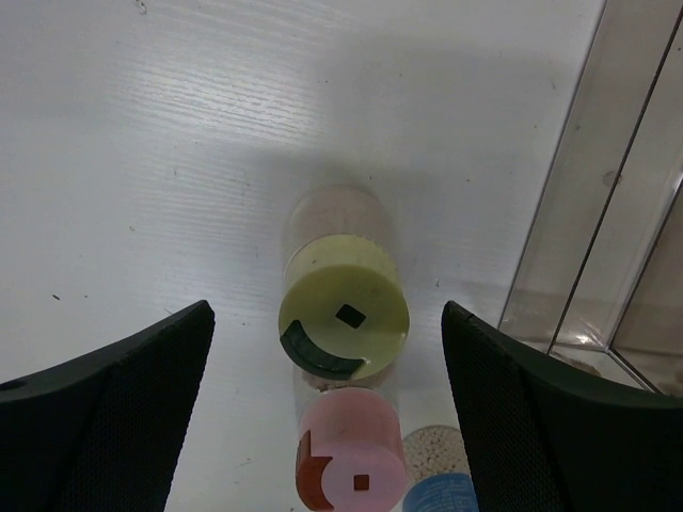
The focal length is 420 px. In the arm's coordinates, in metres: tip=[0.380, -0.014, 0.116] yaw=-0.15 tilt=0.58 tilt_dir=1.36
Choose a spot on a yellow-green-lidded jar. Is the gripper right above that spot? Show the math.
Yellow-green-lidded jar: at (344, 314)
Going straight down, the gripper lands at: (324, 306)
Error right in the image ≈ 0.007 m
Error up in the image ≈ -0.001 m
Image right, in the arm's axes = (cos(yaw), sin(yaw)) = (cos(-0.15), sin(-0.15)) = (0.989, -0.149)
Image up, in the arm's axes = (-sin(yaw), cos(yaw)) = (0.149, 0.989)
Move = error right · image right + error up · image up = 0.007 · (0.989, -0.149) + (-0.001) · (0.149, 0.989) = (0.007, -0.002) m
Target = tip + move = (0.380, -0.014) + (0.007, -0.002) = (0.387, -0.016) m
Length of the move = √(0.007² + (-0.002)²) = 0.007 m
Lined up (within 0.02 m)? 0.007 < 0.02, so yes
